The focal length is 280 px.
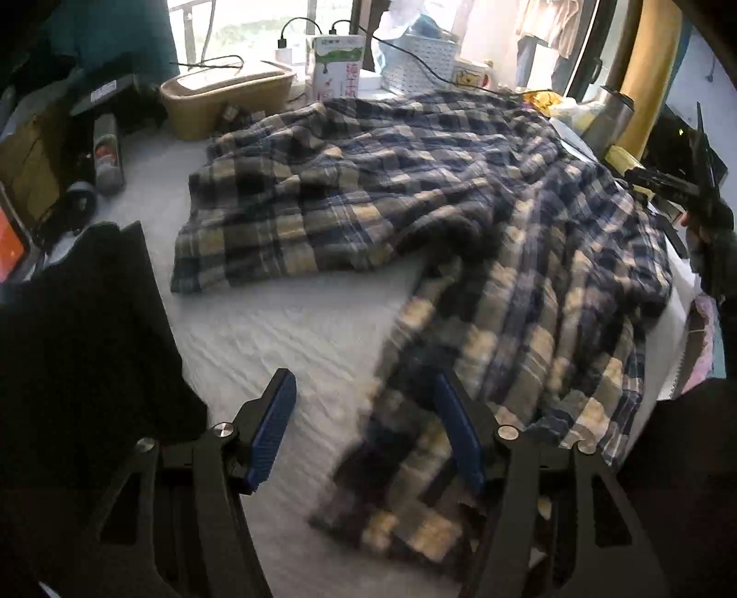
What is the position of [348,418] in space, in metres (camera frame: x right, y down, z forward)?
(-0.008, 0.051, 0.118)

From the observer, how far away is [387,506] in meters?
0.096

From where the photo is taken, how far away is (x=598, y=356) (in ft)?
0.417

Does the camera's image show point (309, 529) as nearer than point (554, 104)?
Yes

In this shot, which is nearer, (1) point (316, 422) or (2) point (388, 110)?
(1) point (316, 422)

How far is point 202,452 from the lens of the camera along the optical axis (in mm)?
60

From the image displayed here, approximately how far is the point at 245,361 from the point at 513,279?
6.08 inches

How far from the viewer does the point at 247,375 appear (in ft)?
0.399

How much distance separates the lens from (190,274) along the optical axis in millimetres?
138

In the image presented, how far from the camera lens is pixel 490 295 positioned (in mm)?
147

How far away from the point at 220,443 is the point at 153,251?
15.7cm

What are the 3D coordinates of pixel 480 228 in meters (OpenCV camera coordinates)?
(0.074, -0.049, 0.169)

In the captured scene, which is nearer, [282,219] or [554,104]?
[282,219]

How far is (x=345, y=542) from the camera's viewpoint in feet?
0.282

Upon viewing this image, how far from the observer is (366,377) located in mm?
129

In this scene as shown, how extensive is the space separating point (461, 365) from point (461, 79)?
491mm

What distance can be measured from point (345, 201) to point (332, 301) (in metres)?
0.072

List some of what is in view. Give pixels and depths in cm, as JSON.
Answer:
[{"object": "tan lidded box", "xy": [221, 99], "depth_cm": 20.8}, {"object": "milk carton", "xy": [334, 67], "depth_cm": 25.7}]
